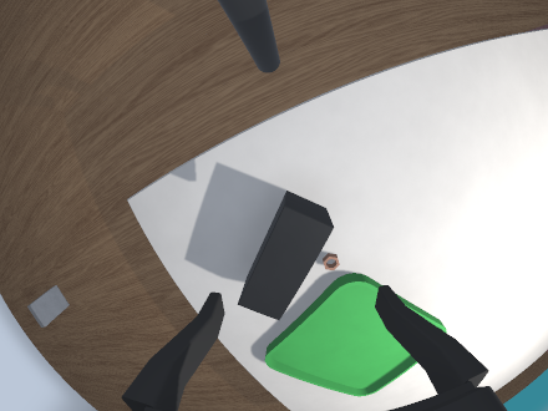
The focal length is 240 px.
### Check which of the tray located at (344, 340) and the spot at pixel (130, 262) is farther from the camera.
The spot at pixel (130, 262).

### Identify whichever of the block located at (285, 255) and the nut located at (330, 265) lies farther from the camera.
The nut.

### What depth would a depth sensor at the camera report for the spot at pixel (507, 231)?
8.9 in.

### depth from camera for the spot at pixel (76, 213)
42.1 in.

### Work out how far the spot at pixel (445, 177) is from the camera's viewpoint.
8.6 in.

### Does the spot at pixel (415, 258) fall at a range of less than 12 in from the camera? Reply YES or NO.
YES.

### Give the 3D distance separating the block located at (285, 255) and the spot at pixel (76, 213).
56.7 in.

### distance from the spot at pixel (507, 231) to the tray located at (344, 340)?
11.0 in.

